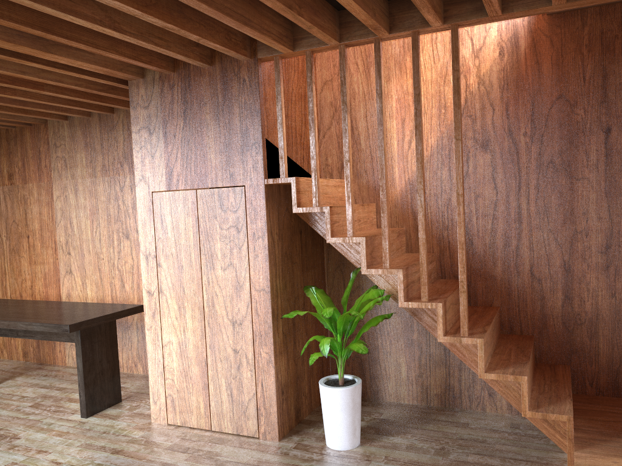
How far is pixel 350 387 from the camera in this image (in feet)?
10.1

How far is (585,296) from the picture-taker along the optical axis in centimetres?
328

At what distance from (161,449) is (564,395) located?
232 centimetres

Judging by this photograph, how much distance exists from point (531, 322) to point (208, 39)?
8.37 feet

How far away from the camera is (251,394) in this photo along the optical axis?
3.32 meters

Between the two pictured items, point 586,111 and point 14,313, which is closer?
point 586,111

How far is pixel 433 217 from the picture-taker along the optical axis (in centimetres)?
362

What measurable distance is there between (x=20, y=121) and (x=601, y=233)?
476cm

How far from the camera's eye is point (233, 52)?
9.82ft

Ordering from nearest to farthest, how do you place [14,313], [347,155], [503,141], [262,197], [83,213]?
1. [347,155]
2. [262,197]
3. [503,141]
4. [14,313]
5. [83,213]

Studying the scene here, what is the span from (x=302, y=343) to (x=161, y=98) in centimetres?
184

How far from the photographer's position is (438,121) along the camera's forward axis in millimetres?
3555

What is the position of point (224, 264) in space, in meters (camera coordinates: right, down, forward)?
(-0.59, 0.18, 3.33)

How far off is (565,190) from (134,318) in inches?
142

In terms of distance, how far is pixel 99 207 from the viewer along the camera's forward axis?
4.82 meters

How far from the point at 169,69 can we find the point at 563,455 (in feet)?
10.5

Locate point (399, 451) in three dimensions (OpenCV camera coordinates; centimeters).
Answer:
(45, 123, 307)

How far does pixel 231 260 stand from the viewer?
3.31 metres

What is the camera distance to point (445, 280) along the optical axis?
3580 millimetres

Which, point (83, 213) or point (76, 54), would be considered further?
point (83, 213)

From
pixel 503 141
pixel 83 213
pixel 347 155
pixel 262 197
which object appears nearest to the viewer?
pixel 347 155

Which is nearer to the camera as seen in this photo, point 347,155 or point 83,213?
point 347,155

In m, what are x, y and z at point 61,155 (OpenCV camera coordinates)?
(-2.38, -0.74, 4.96)
